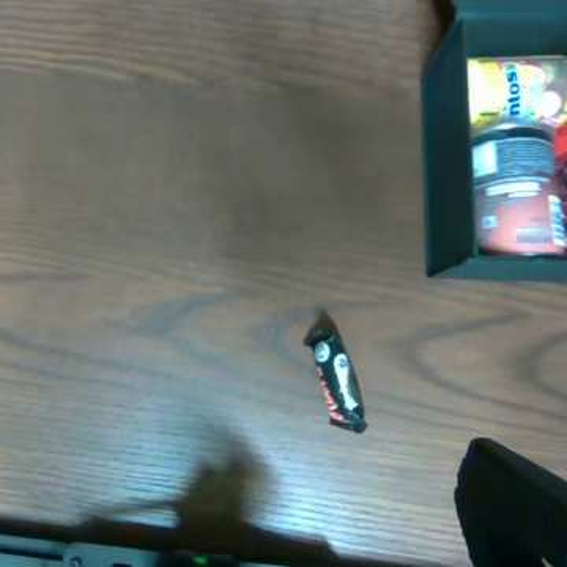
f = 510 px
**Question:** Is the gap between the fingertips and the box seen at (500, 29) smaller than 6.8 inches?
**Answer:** no

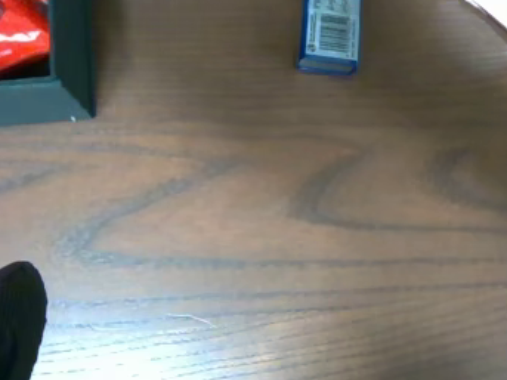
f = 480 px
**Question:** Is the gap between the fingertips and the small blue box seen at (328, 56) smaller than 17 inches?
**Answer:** yes

